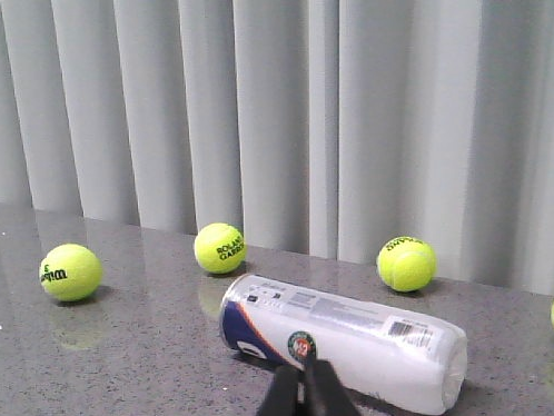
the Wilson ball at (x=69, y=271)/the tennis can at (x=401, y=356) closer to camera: The tennis can
